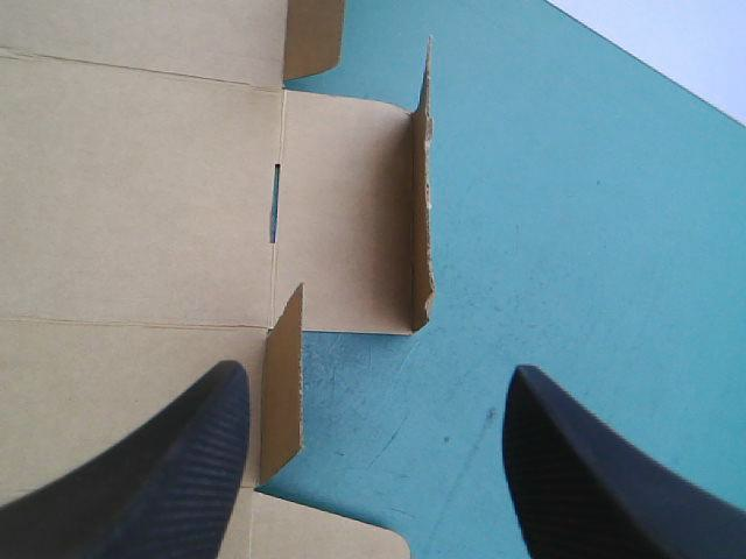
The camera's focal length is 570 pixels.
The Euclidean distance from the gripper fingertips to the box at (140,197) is 32.1 cm.
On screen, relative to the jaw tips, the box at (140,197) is higher.
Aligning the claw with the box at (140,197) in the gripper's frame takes 15.9 cm left and 3.0 cm down.
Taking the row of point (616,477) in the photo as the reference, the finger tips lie above it.
